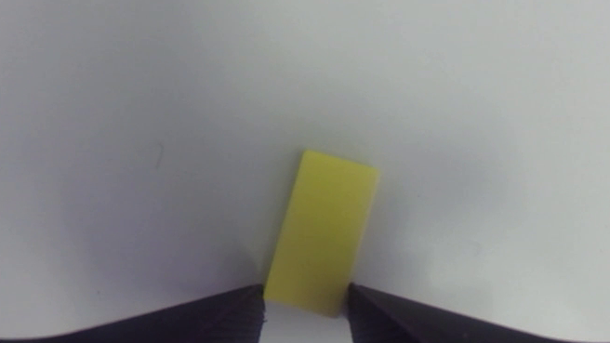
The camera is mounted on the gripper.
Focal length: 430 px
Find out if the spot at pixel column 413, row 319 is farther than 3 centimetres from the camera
yes
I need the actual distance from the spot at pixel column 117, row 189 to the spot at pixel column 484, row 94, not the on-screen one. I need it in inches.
Somewhere around 4.5 inches.
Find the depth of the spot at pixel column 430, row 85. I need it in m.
Looks like 0.118 metres.
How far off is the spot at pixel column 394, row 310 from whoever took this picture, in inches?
I'd say 3.5 inches.
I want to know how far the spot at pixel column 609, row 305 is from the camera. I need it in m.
Depth: 0.108 metres.
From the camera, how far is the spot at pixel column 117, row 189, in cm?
Roughly 12.1 centimetres from the viewpoint.
